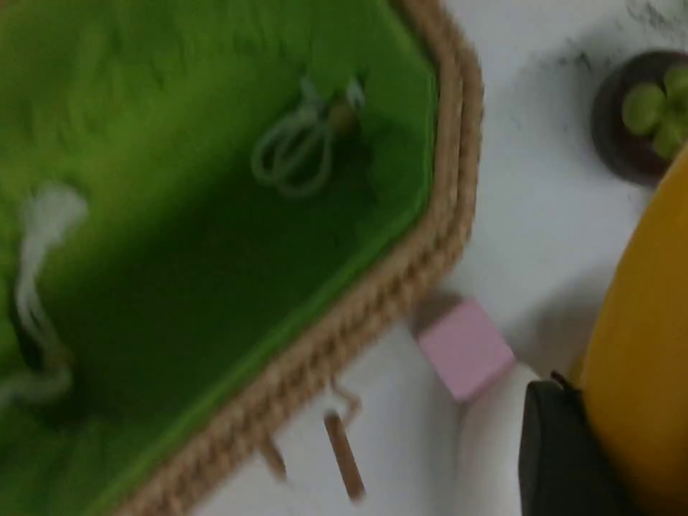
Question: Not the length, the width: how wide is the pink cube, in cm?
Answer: The pink cube measures 3.7 cm across.

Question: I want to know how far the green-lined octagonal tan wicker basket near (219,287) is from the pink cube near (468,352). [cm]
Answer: The direct distance between the green-lined octagonal tan wicker basket near (219,287) and the pink cube near (468,352) works out to 12.3 cm.

